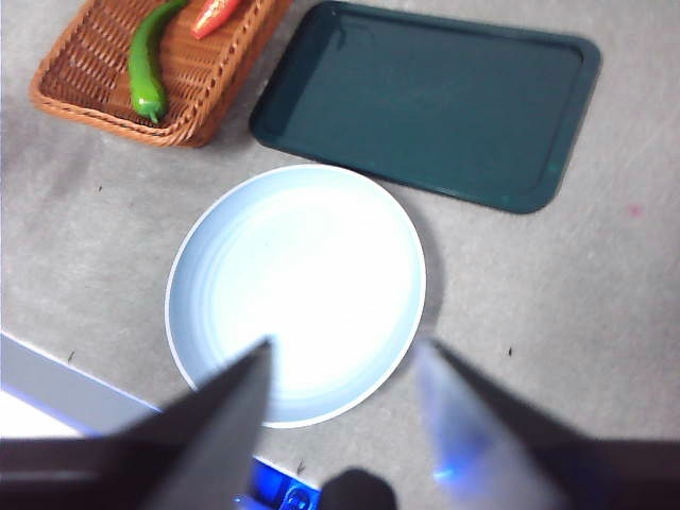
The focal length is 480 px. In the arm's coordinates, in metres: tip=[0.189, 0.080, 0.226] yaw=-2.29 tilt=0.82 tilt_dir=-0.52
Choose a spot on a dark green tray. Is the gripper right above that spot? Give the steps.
Dark green tray: at (425, 101)
Spot straight below the gripper: (414, 432)
Error right in the image ≈ 0.024 m
Error up in the image ≈ 0.259 m
Image right, in the arm's axes = (cos(yaw), sin(yaw)) = (cos(-2.29), sin(-2.29)) = (-0.659, -0.752)
Image up, in the arm's axes = (-sin(yaw), cos(yaw)) = (0.752, -0.659)
Move = error right × image right + error up × image up = 0.024 × (-0.659, -0.752) + 0.259 × (0.752, -0.659) = (0.179, -0.189) m
New position = tip + move = (0.189, 0.080) + (0.179, -0.189) = (0.368, -0.109) m
Length of the move = √(0.179² + (-0.189)²) = 0.260 m
Lined up (within 0.02 m)? 0.260 ≥ 0.02, so no
